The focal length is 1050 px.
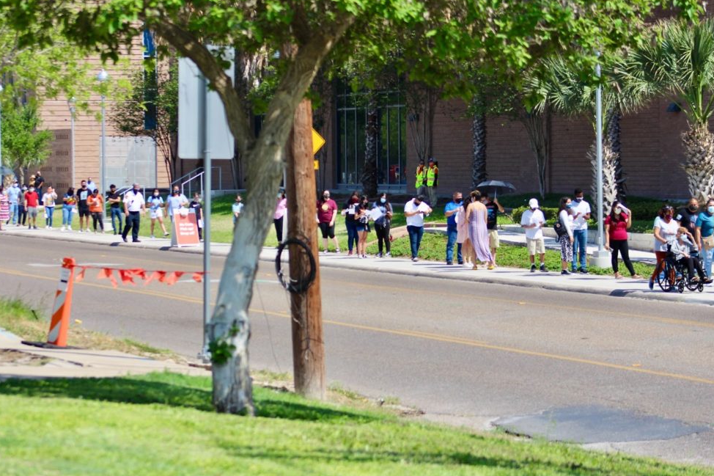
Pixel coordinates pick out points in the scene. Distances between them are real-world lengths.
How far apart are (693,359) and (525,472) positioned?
22.2 feet

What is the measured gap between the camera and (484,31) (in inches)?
367

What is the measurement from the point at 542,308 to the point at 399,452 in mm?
11522

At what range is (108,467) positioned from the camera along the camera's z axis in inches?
229

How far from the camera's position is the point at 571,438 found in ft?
31.4

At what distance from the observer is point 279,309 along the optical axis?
18124 mm

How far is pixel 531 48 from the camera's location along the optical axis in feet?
32.3

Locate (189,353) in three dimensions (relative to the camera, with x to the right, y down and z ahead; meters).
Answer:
(-2.20, 1.52, 13.79)

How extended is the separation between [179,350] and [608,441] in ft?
21.3

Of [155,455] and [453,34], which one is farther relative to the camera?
[453,34]

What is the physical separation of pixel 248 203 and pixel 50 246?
27.2 meters

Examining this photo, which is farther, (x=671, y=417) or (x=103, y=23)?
(x=671, y=417)

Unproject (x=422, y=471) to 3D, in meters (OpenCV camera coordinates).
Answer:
(0.42, 1.48, 6.67)

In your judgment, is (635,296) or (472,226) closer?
(635,296)

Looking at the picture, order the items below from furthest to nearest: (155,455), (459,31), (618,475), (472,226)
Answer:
1. (472,226)
2. (459,31)
3. (618,475)
4. (155,455)

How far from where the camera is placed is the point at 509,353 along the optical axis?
45.1 feet

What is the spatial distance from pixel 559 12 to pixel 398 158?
3884 centimetres

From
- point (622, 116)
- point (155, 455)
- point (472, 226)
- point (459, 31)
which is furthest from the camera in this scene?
point (622, 116)

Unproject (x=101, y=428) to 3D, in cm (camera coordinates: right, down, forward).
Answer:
(-171, 127, 702)

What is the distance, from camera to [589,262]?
24687 millimetres

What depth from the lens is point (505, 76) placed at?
10134 mm

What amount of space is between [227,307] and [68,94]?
26.5 ft

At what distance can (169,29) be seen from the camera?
28.1 ft
